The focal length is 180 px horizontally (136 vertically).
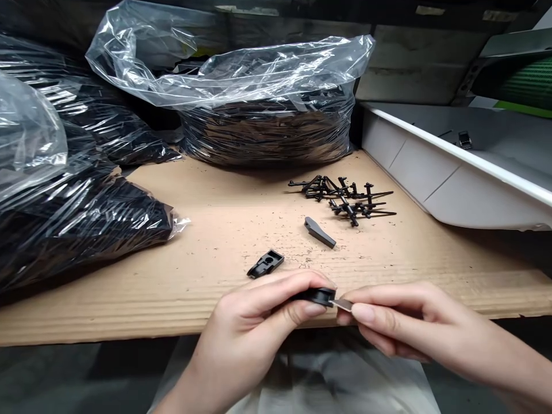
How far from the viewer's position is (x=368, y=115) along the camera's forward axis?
1.285 feet

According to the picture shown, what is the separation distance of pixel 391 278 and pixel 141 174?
1.420ft

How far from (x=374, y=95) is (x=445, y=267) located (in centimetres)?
49.6

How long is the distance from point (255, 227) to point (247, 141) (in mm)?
156

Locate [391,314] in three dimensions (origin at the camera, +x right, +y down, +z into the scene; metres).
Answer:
(0.074, 0.091, 0.110)

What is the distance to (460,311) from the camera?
9.9 centimetres

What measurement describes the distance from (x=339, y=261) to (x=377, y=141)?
34.7 cm

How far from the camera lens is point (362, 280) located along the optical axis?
0.180 metres

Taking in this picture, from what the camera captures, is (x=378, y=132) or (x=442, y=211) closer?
(x=442, y=211)

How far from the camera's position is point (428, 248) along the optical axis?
20.6 centimetres

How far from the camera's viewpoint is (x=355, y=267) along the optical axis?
19.0 cm

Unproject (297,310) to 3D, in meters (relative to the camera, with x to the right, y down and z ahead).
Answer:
(0.014, 0.090, 0.120)

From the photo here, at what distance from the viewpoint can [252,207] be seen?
0.270 metres

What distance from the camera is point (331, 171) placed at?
0.354m

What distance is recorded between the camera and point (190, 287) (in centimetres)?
18.1

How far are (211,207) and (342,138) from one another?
0.267m

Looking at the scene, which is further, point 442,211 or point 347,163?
point 347,163

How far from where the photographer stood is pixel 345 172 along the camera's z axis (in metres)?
0.348

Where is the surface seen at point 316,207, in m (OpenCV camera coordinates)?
(0.062, 0.002, 0.269)

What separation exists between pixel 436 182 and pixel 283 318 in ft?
0.913

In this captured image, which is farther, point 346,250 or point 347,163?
point 347,163
